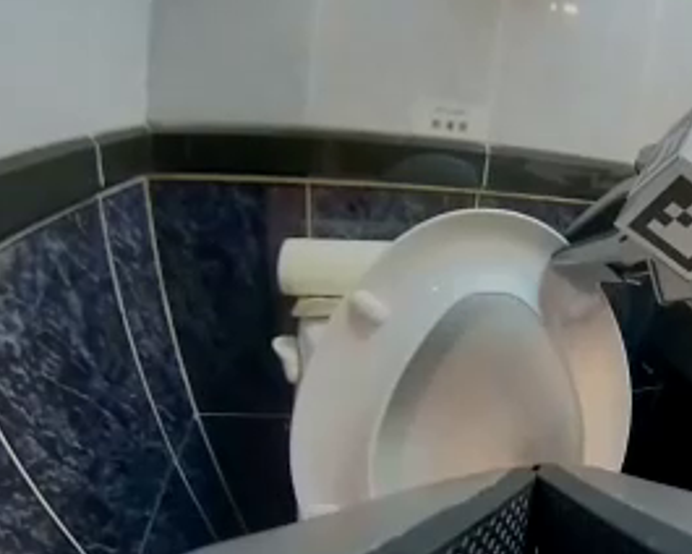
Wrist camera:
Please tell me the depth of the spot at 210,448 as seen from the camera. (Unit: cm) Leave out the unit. 78
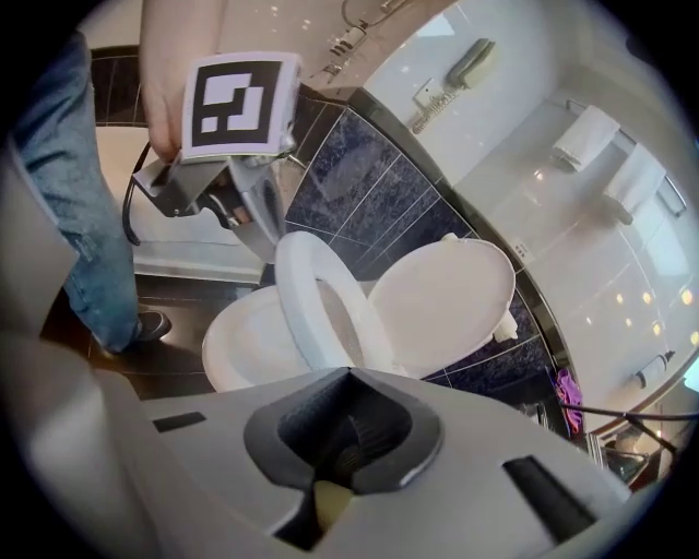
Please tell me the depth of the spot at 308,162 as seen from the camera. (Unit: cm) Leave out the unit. 40
